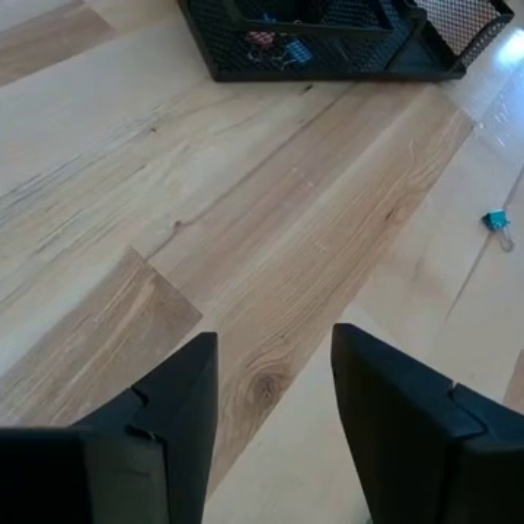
**Question:** How much lateral travel brings the tool tip in line with the tiny teal clip near 494,219?
**Answer:** right 14.3 centimetres

**Question:** How far past the fingertips, in the pointing direction, is the tiny teal clip near 494,219?
**Answer:** roughly 17.7 centimetres

